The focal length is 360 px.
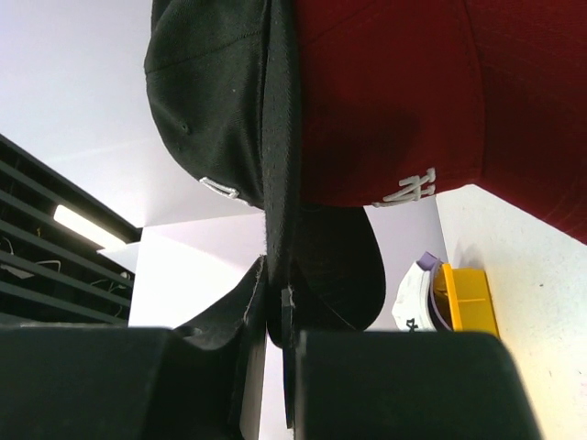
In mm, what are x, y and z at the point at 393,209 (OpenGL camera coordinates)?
(286, 46, -1035)

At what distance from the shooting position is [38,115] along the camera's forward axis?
767 millimetres

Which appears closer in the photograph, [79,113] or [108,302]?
[79,113]

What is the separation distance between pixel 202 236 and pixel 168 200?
0.525 ft

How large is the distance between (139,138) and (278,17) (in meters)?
0.81

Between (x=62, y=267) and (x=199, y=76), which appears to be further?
(x=62, y=267)

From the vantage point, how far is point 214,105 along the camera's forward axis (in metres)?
0.16

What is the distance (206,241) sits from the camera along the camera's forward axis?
1.15 m

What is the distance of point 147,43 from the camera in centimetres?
62.0

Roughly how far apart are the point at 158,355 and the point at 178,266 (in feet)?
3.81

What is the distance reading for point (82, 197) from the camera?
2.51 metres

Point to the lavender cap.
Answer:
(429, 264)

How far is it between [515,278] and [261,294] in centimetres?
43.4

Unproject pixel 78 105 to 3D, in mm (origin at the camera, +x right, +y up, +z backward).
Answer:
(-454, 252, -749)

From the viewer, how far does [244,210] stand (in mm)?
1138

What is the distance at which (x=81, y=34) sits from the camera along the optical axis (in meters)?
0.61

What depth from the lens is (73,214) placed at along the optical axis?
7.827 feet

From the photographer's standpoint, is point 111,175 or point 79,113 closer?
point 79,113
